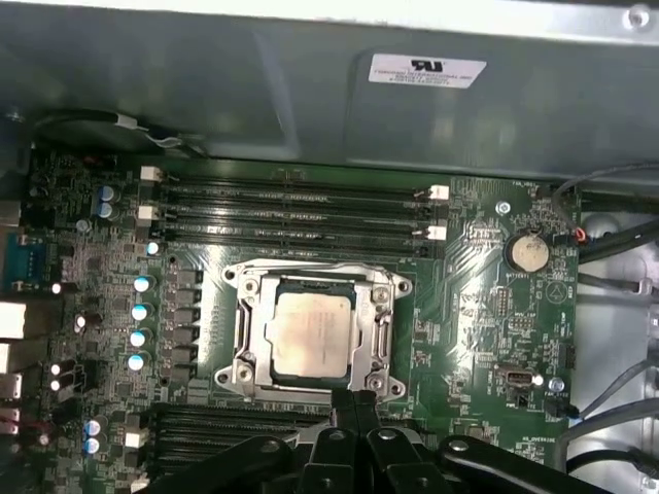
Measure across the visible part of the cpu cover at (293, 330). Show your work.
True size ≈ 8.2 cm
Edges: (236, 328), (392, 336)
Size in pixels = √((392 - 236)² + (336 - 328)²) = 156 px
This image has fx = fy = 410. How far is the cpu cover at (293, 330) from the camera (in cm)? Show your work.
Distance from the camera = focal length · true size / size in pixels = 410 · 8.2 / 156 = 21.6 cm
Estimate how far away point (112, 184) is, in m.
0.22
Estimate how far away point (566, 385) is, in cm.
22.1
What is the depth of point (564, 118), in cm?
13.9
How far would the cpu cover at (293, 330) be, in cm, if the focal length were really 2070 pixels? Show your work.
Distance from the camera = focal length · true size / size in pixels = 2070 · 8.2 / 156 = 108.8 cm
